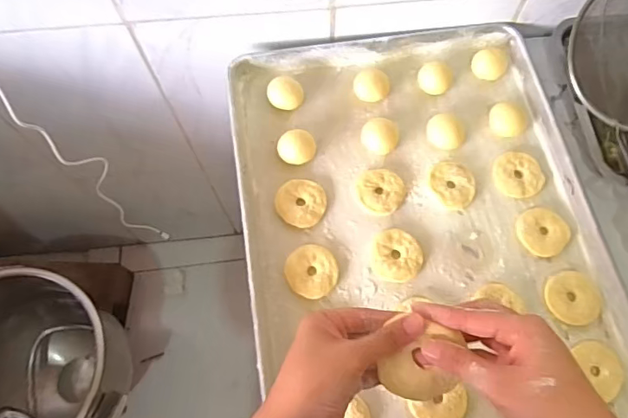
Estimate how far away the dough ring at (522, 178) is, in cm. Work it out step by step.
Endpoints: (492, 176), (545, 176)
True size ≈ 6.6 cm
Size in the image = 545 - 492 = 53 px
Focal length ≈ 500 px
Distance = focal length × true size / size in the image = 500 × 6.6 / 53 = 62.3 cm
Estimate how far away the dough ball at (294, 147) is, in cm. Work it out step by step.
Endpoints: (276, 147), (316, 147)
True size ≈ 5.1 cm
Size in the image = 316 - 276 = 40 px
Distance = focal length × true size / size in the image = 500 × 5.1 / 40 = 63.8 cm
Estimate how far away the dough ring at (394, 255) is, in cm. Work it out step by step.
Endpoints: (397, 228), (397, 283)
True size ≈ 6.4 cm
Size in the image = 283 - 228 = 55 px
Distance = focal length × true size / size in the image = 500 × 6.4 / 55 = 58.2 cm
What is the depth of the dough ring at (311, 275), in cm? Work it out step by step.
Endpoints: (311, 244), (311, 300)
True size ≈ 6.4 cm
Size in the image = 300 - 244 = 56 px
Distance = focal length × true size / size in the image = 500 × 6.4 / 56 = 57.1 cm
